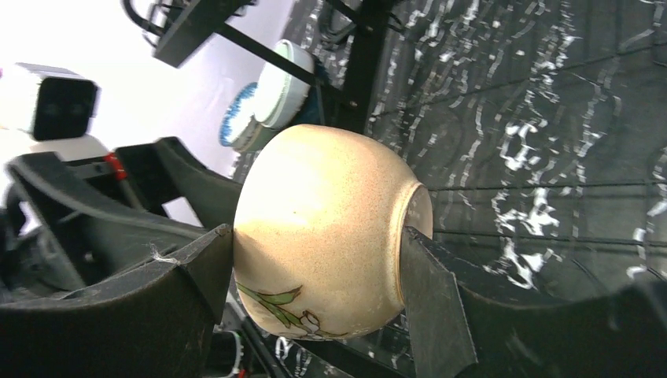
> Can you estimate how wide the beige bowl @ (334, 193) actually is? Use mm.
It measures about 68 mm.
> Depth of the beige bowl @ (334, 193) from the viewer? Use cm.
13.7 cm from the camera.
